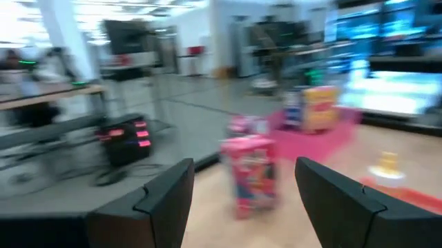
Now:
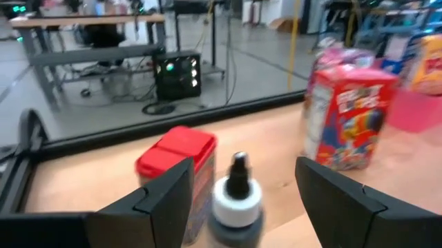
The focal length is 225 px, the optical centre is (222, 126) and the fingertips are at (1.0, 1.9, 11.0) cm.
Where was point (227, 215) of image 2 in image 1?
out of view
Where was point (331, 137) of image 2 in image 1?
[242, 191]
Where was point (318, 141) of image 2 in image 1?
[236, 196]
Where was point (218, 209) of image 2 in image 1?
out of view
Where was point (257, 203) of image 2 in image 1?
out of view
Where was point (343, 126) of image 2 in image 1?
[248, 181]
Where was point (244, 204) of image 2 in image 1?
out of view
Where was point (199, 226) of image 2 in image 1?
out of view
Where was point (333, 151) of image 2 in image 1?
[248, 201]
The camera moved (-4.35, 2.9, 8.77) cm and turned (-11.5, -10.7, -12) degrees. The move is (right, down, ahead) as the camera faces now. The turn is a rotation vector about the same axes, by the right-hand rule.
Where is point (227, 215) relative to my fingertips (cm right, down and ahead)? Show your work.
Match in image 1: out of view, so can't triangulate
Depth by eye ≈ 12.6 cm
Right of the camera = (x - centre x) · depth / focal length = (227 - 222) · 12.6 / 225 = 0.3 cm
Down from the camera = (y - centre y) · depth / focal length = (215 - 126) · 12.6 / 225 = 5.0 cm
From the fingertips = (right, down, depth) - fingertips = (0.3, 5.0, 12.6) - (1.0, 1.9, 11.0) = (-0.7, 3.1, 1.6) cm
Between the fingers? no
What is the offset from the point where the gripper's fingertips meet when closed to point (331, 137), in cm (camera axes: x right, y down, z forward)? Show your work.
Match in image 1: (242, 191)
Lens distortion: small
Without the rotation = (242, 191) rotated by (11.5, 10.7, 12) degrees = (274, 153)
Parallax in x = 274 - 331 = -57 px
Pixels from centre = 274 - 222 = 52 px
Depth = (focal length · move right - pixels from centre · move ahead) / parallax = (225 · (-4.35) - 52 · 8.77) / (-57) = (-978.75 - 456.04) / (-57) = -1434.79 / (-57) = 25.2 cm
Right of the camera = (x - centre x) · depth / focal length = (331 - 222) · 25.2 / 225 = 12.2 cm
Down from the camera = (y - centre y) · depth / focal length = (137 - 126) · 25.2 / 225 = 1.2 cm
From the fingertips = (right, down, depth) - fingertips = (12.2, 1.2, 25.2) - (1.0, 1.9, 11.0) = (11.2, -0.7, 14.2) cm
Between the fingers? no
